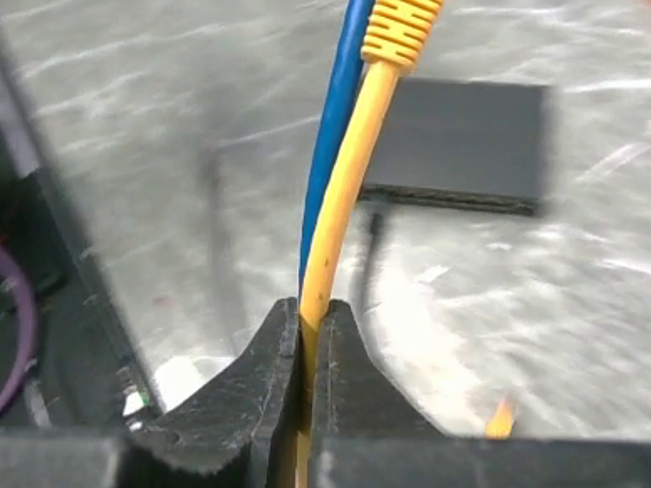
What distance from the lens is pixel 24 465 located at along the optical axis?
3.4 centimetres

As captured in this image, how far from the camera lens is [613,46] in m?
0.52

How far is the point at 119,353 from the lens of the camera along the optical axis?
1.545 ft

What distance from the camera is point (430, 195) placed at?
1.547 ft

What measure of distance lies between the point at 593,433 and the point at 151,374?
0.29m

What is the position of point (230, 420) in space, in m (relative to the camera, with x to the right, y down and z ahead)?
(-0.012, 0.022, 0.081)

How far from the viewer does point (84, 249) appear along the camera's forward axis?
1.695 ft

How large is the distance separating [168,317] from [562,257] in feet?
0.92

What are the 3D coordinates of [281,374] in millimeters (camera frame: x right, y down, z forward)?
(-7, 20, 99)

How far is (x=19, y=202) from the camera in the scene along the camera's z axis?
0.53 m

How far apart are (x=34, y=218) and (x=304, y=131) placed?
0.746 feet

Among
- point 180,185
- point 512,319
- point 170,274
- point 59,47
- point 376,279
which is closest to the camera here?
point 512,319

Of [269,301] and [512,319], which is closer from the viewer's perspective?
[512,319]

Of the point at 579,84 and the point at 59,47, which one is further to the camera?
the point at 59,47

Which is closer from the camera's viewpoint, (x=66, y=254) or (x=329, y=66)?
(x=66, y=254)

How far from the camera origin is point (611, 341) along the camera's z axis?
16.53 inches

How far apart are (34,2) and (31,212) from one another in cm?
26.1

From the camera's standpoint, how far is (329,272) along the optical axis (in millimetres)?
125

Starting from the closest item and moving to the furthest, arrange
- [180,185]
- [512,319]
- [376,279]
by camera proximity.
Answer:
[512,319] → [376,279] → [180,185]

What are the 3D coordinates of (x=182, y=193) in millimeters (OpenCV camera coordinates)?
(-114, -40, 527)

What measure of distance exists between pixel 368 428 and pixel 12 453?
51mm

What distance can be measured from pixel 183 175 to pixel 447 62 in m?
0.23

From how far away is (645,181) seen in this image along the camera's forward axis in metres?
0.47
